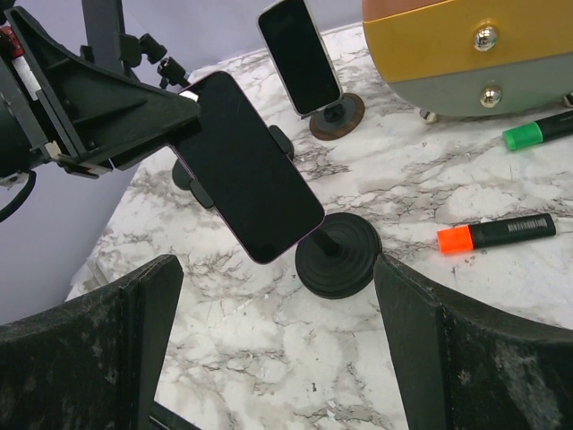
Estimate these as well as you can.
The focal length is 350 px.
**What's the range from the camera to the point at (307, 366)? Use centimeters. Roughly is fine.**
40

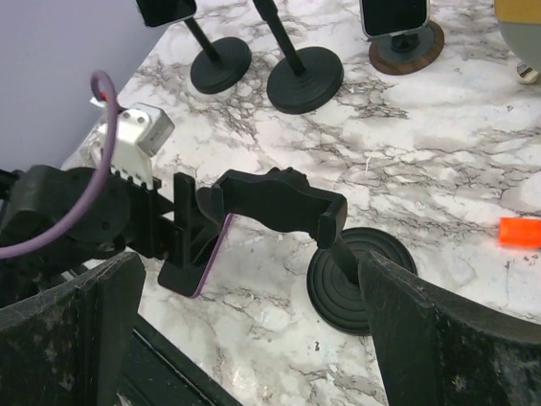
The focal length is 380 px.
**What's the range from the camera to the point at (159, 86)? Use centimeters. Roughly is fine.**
69

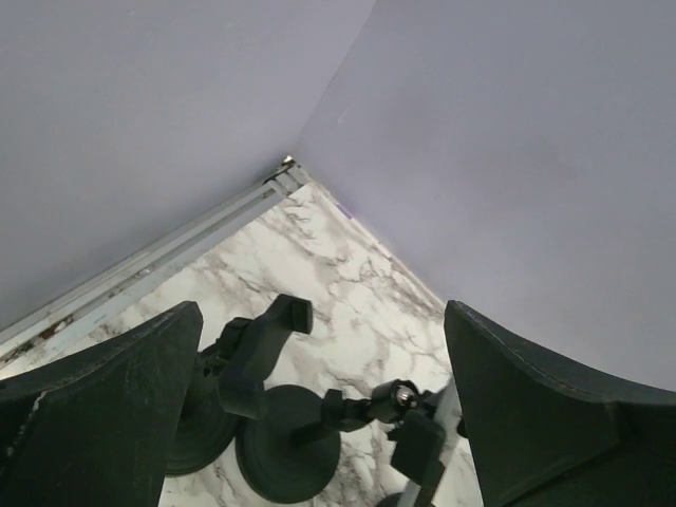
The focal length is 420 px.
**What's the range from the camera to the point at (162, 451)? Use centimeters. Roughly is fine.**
12

